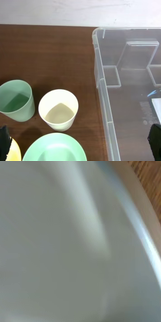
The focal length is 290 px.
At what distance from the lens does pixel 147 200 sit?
10.2 cm

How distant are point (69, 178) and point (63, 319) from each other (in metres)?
0.06

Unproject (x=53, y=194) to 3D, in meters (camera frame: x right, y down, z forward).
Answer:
(-0.009, -0.017, 0.112)

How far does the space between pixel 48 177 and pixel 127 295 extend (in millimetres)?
52

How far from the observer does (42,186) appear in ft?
0.37

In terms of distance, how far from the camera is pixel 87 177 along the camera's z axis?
0.10 meters

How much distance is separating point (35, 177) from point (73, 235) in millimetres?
25

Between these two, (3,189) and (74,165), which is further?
(3,189)

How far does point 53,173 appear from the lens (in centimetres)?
10.9

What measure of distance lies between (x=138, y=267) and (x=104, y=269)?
1.4cm

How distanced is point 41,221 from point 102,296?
0.04 meters

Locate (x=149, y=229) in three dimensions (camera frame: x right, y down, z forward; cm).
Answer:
(2.4, -0.4, 9.9)

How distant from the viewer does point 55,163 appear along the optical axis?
0.350 ft

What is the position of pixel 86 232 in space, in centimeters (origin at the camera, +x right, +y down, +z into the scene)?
(0.3, -0.4, 11.2)

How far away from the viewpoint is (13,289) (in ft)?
0.48

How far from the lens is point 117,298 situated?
116 mm

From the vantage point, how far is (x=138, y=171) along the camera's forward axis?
10.1 cm

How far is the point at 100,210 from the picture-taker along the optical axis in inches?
4.13
